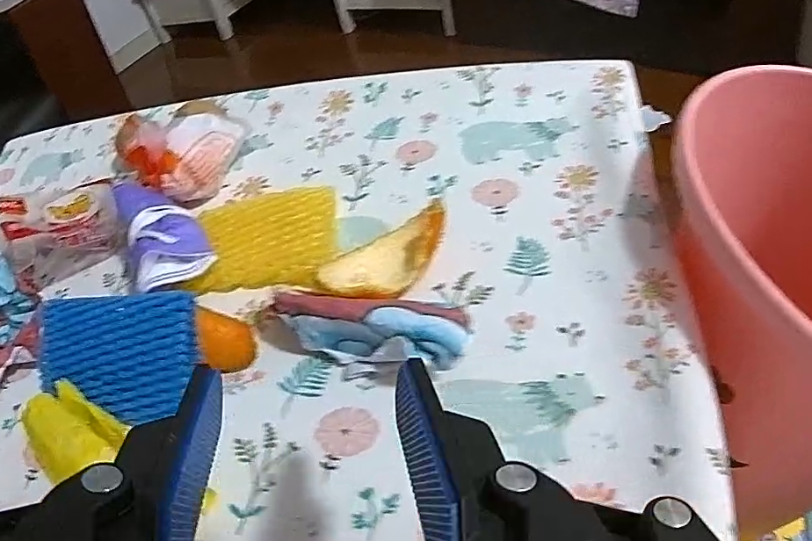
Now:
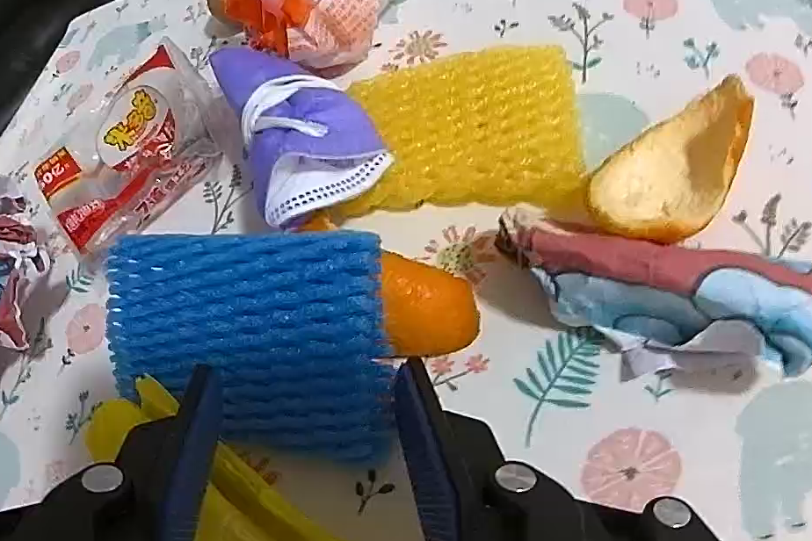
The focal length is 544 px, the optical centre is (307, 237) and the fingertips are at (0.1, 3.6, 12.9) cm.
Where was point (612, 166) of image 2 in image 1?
[344, 259]
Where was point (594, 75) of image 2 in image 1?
[360, 205]
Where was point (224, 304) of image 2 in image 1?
[109, 335]
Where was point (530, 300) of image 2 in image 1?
[290, 339]
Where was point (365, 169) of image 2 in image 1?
[198, 263]
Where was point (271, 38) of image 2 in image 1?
[153, 179]
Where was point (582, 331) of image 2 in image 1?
[319, 354]
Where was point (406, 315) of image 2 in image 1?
[210, 343]
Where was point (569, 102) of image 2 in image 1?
[330, 223]
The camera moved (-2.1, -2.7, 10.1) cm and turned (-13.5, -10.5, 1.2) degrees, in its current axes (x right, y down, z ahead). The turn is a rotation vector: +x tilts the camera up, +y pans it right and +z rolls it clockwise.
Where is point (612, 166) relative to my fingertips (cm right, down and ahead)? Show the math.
Same point in image 1: (344, 259)
Lens distortion: too large to triangulate
Depth ≈ 12.1 cm
Right of the camera ≈ 7.7 cm
Down from the camera ≈ -1.8 cm
From the fingertips = (right, down, depth) - fingertips = (7.7, -1.8, 12.1) - (0.1, 3.6, 12.9) = (7.6, -5.4, -0.8) cm
Is that point where the fingertips would close? no
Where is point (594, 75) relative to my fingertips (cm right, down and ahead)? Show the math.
Same point in image 1: (360, 205)
Lens distortion: too large to triangulate
Depth ≈ 16.0 cm
Right of the camera ≈ 9.7 cm
Down from the camera ≈ -5.5 cm
From the fingertips = (right, down, depth) - fingertips = (9.7, -5.5, 16.0) - (0.1, 3.6, 12.9) = (9.6, -9.1, 3.1) cm
Is that point where the fingertips would close? no
